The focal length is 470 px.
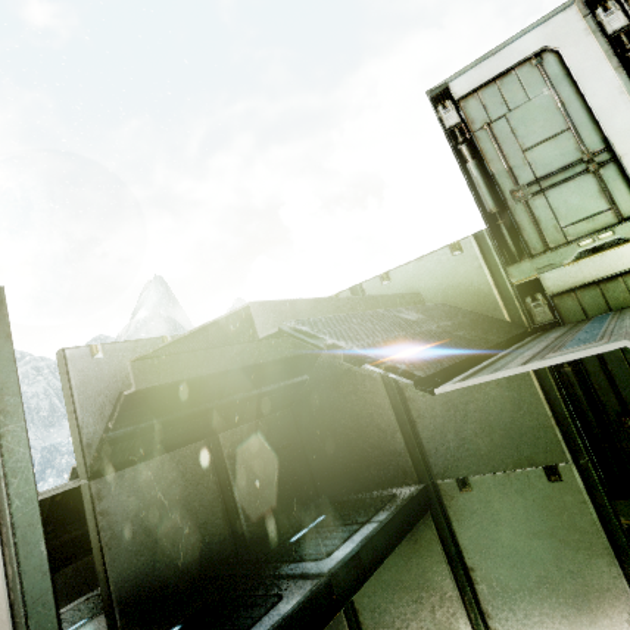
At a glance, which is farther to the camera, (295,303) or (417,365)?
(295,303)

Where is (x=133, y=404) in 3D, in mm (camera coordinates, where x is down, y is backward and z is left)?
(822, -4346, 1718)

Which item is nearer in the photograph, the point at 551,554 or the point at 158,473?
the point at 158,473

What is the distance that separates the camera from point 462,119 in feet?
19.2

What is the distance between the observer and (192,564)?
5225 millimetres

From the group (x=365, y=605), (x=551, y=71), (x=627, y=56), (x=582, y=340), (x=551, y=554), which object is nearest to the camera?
(x=582, y=340)

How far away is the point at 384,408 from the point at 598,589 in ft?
9.09

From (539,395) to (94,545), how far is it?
490 cm

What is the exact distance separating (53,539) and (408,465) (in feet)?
14.5

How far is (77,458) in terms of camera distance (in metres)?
4.63

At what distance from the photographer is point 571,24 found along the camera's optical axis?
17.0 feet

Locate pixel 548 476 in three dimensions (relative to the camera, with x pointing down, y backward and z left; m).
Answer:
(1.73, -5.69, -2.52)

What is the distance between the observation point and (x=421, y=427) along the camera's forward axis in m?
6.41

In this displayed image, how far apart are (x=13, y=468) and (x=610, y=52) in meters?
6.43

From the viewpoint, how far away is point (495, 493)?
6.00 metres

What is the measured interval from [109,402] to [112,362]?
44cm

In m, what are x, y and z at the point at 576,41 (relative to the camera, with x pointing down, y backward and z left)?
(-2.98, -5.17, -2.80)

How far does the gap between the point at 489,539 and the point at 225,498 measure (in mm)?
3144

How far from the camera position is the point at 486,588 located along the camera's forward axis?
6.14 metres

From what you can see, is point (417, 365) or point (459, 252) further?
point (459, 252)

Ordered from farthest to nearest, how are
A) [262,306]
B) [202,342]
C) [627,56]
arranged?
[627,56], [202,342], [262,306]

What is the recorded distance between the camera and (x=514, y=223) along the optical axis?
5.66m

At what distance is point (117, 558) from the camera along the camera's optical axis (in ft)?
15.0
